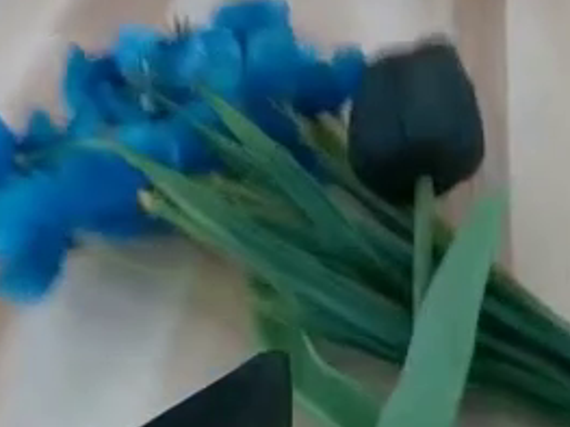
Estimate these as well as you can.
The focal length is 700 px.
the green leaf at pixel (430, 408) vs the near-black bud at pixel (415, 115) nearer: green leaf
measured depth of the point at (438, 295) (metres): 0.159
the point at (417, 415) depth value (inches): 5.6
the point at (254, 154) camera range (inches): 7.4
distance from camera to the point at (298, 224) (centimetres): 18.3
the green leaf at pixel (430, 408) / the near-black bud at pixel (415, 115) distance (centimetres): 7.4
